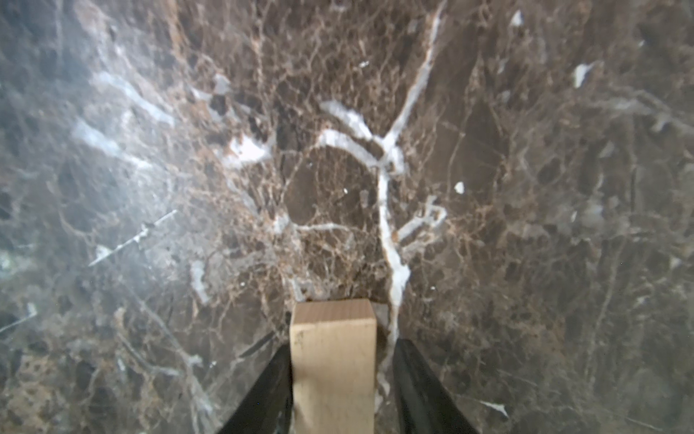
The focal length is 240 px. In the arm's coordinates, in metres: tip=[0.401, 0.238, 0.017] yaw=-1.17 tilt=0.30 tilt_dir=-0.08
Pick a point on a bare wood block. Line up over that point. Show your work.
Bare wood block: at (333, 327)
Where the gripper would land: (347, 354)
Offset right in the picture ≈ -0.006 m
Offset up in the picture ≈ 0.019 m
Picture right, in the arm's axes = (cos(yaw), sin(yaw)) = (cos(-1.17), sin(-1.17)) = (0.390, -0.921)
Picture up, in the arm's axes = (-sin(yaw), cos(yaw)) = (0.921, 0.390)
Move = offset right × picture right + offset up × picture up = -0.006 × (0.390, -0.921) + 0.019 × (0.921, 0.390) = (0.015, 0.013) m
New position = tip + move = (0.401, 0.238) + (0.015, 0.013) = (0.416, 0.251) m
Length of the move = √(0.015² + 0.013²) = 0.01985 m
Lined up before the move (within 0.02 m)? 0.01985 < 0.02, so yes
